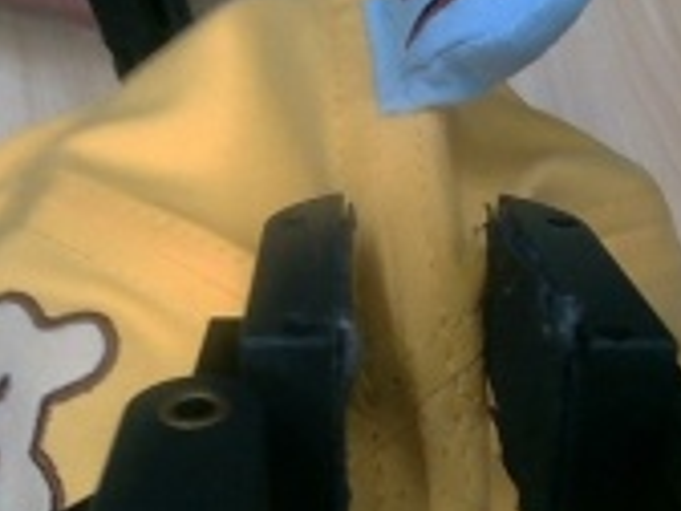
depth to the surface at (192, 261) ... 0.121m.
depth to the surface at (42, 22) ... 0.402m.
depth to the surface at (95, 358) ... 0.122m.
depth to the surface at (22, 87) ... 0.395m.
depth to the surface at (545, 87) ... 0.436m.
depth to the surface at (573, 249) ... 0.094m.
